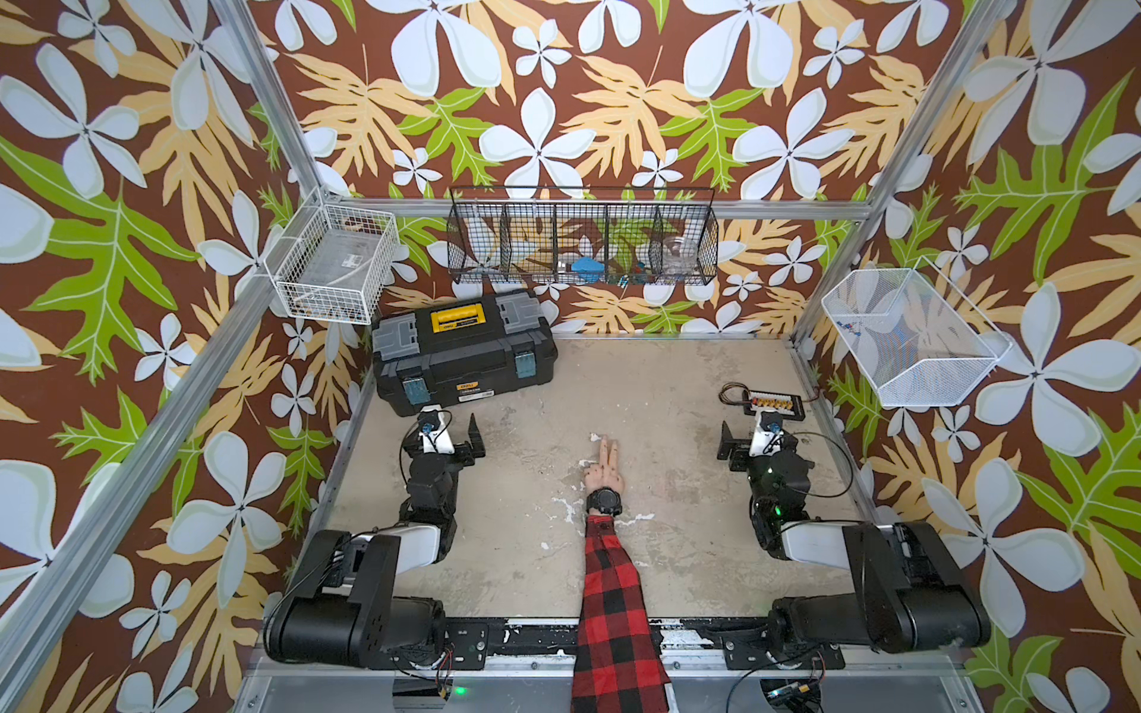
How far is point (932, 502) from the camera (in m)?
0.800
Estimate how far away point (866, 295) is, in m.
1.002
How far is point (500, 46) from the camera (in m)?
0.734
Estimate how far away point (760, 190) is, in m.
0.934
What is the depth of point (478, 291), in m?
1.152
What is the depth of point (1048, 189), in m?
0.606
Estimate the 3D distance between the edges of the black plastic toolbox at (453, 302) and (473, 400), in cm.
24.1
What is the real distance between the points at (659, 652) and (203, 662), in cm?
71.1
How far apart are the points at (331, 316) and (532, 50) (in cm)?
59.1
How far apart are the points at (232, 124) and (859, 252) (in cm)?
127.5
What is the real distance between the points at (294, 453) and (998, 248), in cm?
128.8
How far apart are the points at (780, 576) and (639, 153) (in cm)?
87.4
